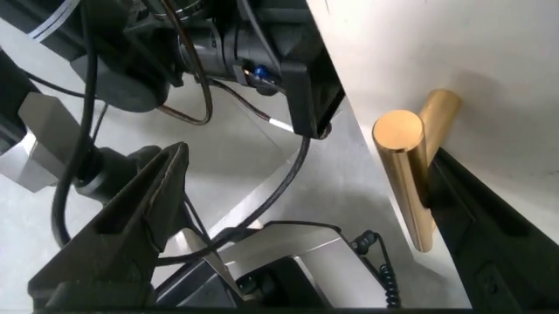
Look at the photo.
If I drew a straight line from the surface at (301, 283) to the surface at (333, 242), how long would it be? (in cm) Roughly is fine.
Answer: around 12 cm
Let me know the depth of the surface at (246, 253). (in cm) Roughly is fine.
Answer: around 66 cm
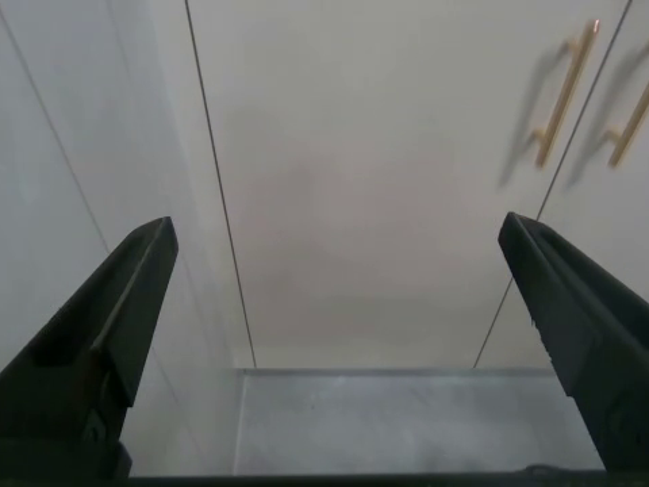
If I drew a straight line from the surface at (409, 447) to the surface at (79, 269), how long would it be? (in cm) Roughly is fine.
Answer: around 66 cm
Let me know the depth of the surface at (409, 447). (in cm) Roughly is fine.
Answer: around 75 cm
